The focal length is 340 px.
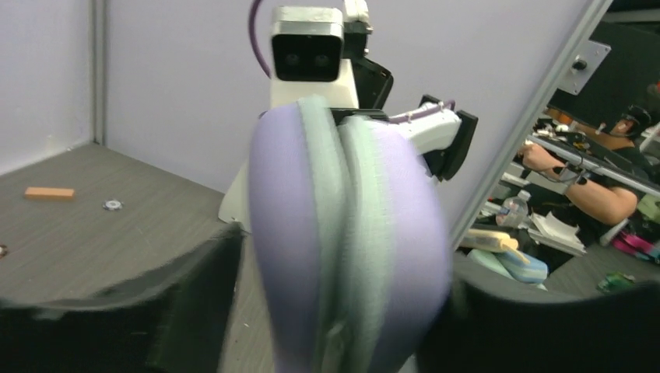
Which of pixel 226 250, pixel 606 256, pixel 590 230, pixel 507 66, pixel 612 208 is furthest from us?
pixel 606 256

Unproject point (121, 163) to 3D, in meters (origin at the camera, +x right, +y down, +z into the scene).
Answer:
(-0.541, -0.062, 0.867)

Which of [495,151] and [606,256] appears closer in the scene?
[495,151]

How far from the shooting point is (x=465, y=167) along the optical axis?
80.2 centimetres

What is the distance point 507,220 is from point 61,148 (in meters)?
1.281

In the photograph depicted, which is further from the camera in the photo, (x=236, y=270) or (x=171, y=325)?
(x=236, y=270)

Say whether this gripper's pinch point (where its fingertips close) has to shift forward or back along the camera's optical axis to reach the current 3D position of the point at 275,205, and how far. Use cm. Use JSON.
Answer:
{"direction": "back", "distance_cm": 5.6}

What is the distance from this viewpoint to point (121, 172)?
2.735 ft

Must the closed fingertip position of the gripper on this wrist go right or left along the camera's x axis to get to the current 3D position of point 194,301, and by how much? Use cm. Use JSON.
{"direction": "left", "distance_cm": 3.2}

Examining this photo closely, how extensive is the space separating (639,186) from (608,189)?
363 millimetres

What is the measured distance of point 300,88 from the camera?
0.222 m

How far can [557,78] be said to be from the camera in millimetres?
681

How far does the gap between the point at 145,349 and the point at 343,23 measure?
193 millimetres

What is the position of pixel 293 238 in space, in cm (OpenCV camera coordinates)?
(-1.0, 1.3, 8.9)

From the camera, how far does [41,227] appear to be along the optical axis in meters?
0.618

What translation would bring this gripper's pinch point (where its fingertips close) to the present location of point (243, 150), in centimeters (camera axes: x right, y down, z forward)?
(-22.4, -11.7, 74.1)

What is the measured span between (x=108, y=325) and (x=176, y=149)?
37.97 inches

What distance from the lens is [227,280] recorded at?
0.120 metres

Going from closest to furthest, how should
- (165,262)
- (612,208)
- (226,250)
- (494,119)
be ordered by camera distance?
(226,250), (165,262), (494,119), (612,208)

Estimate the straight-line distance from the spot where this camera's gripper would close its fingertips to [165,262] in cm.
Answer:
59.4

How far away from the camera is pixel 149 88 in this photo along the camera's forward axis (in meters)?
0.867

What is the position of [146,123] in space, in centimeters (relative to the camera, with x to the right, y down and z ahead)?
(-49.8, -17.3, 90.9)

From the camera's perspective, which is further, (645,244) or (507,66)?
(645,244)

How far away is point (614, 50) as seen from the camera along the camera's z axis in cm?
74.7

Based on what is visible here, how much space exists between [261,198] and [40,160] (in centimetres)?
94.5

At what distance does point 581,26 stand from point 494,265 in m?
0.540

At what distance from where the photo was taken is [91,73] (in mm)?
854
